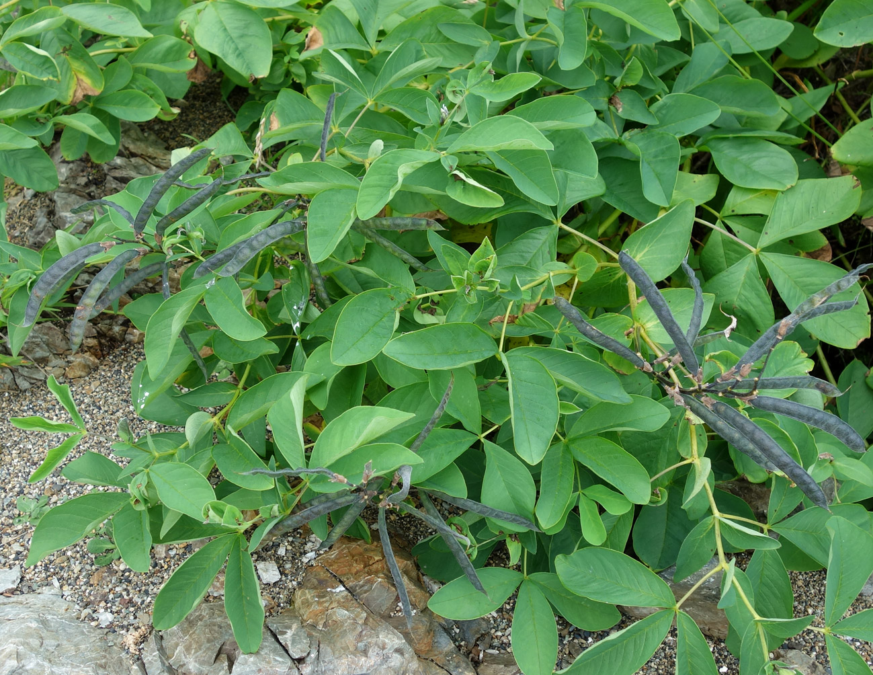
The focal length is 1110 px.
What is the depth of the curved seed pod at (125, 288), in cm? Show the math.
Opposite edges: (89, 313), (164, 262)
True size ≈ 4.8 cm
Size in the image = √((164 - 89)² + (313 - 262)²) = 91 px
Depth = focal length × true size / size in the image = 1110 × 4.8 / 91 = 58.5 cm
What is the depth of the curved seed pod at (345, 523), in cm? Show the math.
Opposite edges: (363, 498), (320, 547)
True size ≈ 3.4 cm
Size in the image = √((363 - 320)² + (547 - 498)²) = 65 px
Depth = focal length × true size / size in the image = 1110 × 3.4 / 65 = 58.1 cm
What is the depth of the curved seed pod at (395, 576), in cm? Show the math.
Opposite edges: (378, 508), (410, 631)
True size ≈ 6.1 cm
Size in the image = √((410 - 378)² + (631 - 508)²) = 127 px
Depth = focal length × true size / size in the image = 1110 × 6.1 / 127 = 53.3 cm
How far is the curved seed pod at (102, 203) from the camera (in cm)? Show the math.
Opposite edges: (70, 209), (134, 221)
True size ≈ 3.5 cm
Size in the image = √((134 - 70)² + (221 - 209)²) = 65 px
Depth = focal length × true size / size in the image = 1110 × 3.5 / 65 = 59.8 cm
